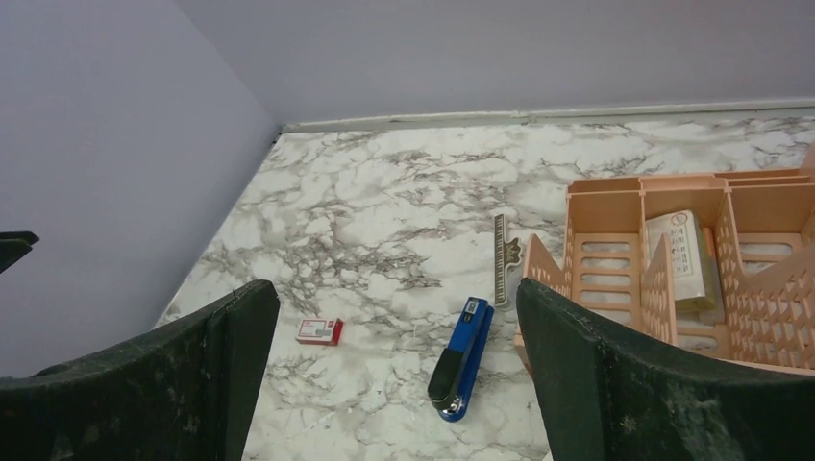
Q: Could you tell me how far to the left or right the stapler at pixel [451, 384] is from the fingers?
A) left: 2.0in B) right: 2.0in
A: B)
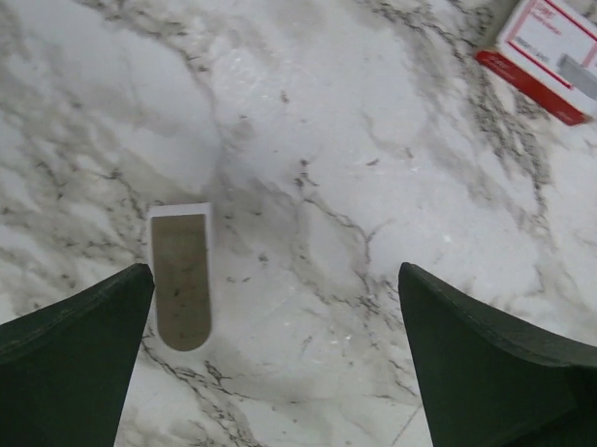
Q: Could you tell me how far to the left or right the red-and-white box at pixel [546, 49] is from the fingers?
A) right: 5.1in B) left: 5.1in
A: A)
